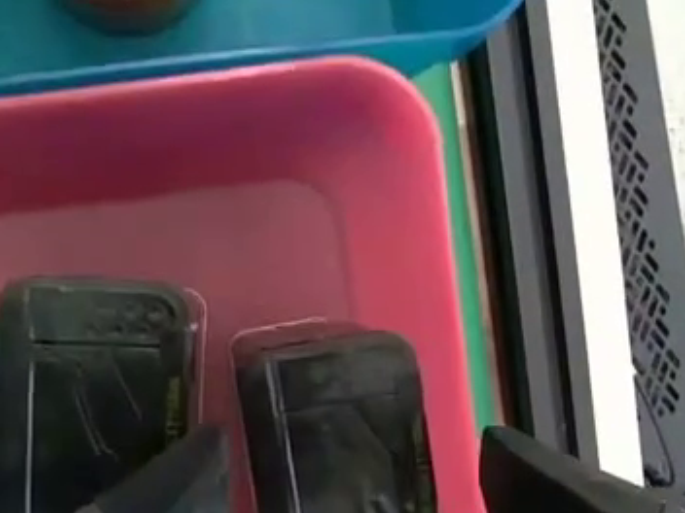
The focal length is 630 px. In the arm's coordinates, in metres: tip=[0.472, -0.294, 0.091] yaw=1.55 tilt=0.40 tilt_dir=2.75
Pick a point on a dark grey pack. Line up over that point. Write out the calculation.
Dark grey pack: pixel (341, 475)
Going straight down, the gripper lands at: (357, 449)
Error right in the image ~ -0.003 m
Error up in the image ~ -0.004 m
Image right, in the arm's axes = (cos(yaw), sin(yaw)) = (cos(1.55), sin(1.55)) = (0.021, 1.000)
Image up, in the arm's axes = (-sin(yaw), cos(yaw)) = (-1.000, 0.021)
Move = error right * image right + error up * image up = -0.003 * (0.021, 1.000) + (-0.004) * (-1.000, 0.021) = (0.004, -0.003) m
New position = tip + move = (0.472, -0.294) + (0.004, -0.003) = (0.476, -0.297) m
Length of the move = sqrt(0.004**2 + (-0.003)**2) = 0.005 m
Already lined up (within 0.02 m)? 0.005 < 0.02, so yes
